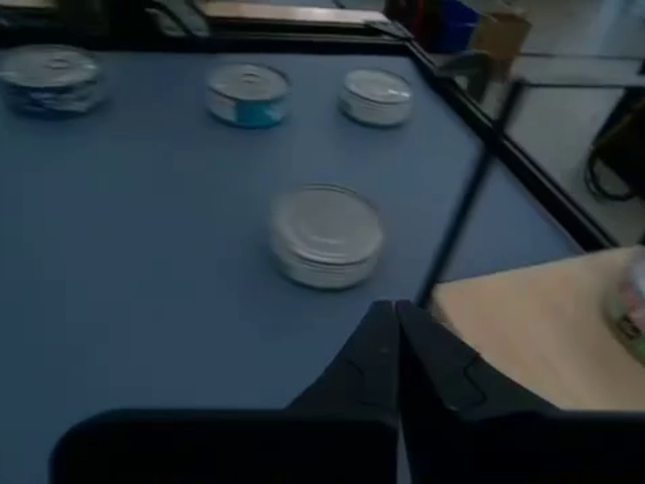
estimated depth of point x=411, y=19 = 298.0 centimetres
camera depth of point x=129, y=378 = 24.9 centimetres
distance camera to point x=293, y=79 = 54.4 centimetres
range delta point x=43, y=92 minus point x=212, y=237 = 6.3 centimetres
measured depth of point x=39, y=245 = 31.2 centimetres
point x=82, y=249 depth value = 31.4 centimetres
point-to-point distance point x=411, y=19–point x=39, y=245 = 318.2 centimetres
